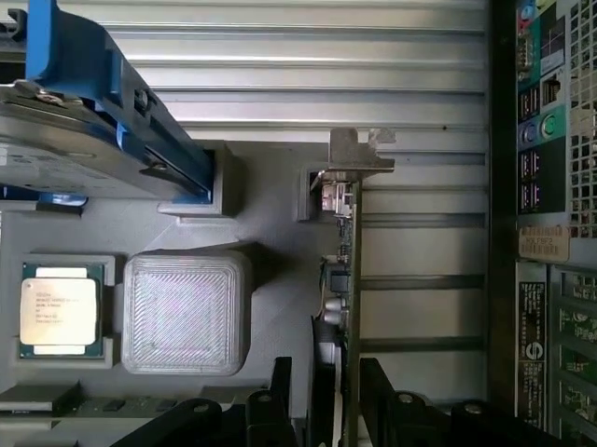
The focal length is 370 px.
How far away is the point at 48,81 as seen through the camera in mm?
66

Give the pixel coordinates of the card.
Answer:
(352, 251)

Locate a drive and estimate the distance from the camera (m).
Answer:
[83,148], 0.106 m

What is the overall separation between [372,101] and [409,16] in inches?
2.41

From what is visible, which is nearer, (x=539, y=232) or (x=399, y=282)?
(x=539, y=232)

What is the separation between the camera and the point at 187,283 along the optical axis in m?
0.08

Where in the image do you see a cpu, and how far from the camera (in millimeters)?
[58,309], 204 millimeters

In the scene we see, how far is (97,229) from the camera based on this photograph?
0.725ft

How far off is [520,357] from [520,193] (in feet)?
0.32

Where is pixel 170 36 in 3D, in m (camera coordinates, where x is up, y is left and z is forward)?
(0.122, 0.081, 0.232)

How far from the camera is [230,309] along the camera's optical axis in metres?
0.08

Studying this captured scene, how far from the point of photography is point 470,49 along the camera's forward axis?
9.35 inches

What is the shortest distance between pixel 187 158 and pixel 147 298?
0.08m

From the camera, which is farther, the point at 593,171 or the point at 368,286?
the point at 368,286

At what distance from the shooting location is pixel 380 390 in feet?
0.34

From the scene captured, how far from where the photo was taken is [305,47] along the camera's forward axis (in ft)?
0.77

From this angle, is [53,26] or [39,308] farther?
[39,308]

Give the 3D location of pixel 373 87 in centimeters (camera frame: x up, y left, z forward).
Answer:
(9.1, -4.9, 23.5)

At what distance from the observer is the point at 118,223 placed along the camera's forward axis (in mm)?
222

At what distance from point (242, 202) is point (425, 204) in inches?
4.58
